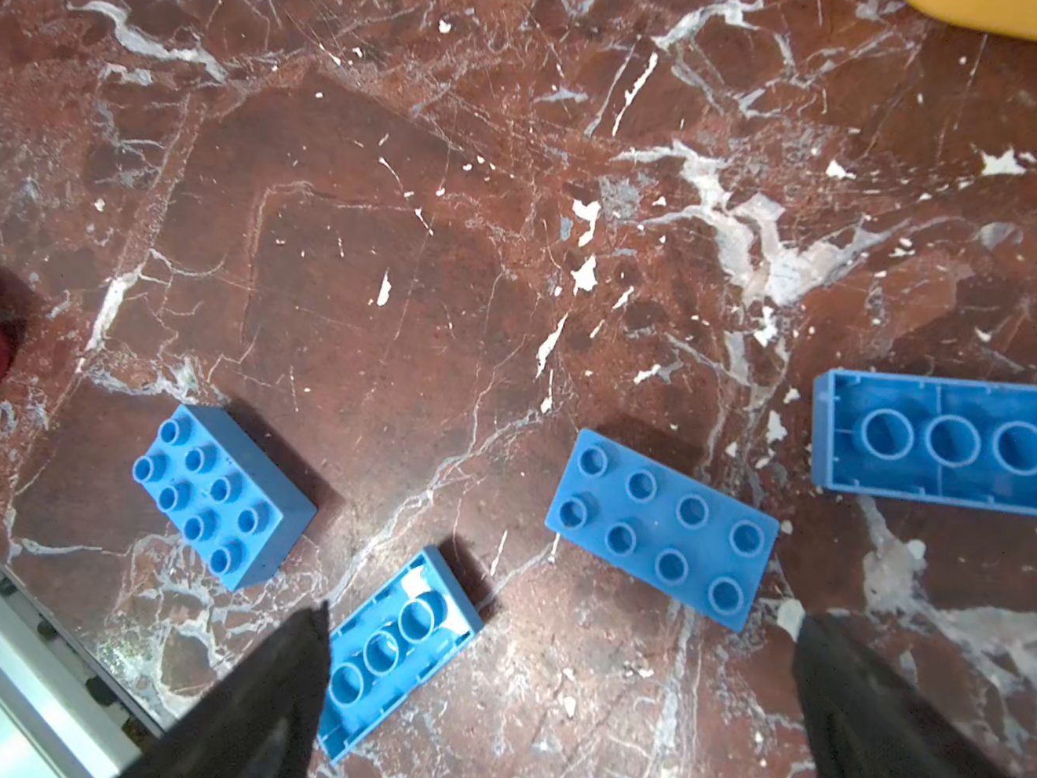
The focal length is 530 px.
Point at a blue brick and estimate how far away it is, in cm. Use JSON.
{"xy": [403, 634], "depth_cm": 17.8}
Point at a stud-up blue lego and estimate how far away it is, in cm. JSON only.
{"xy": [215, 483], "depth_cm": 19.3}
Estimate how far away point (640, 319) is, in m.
0.192
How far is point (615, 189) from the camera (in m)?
0.203
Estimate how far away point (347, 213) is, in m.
0.228
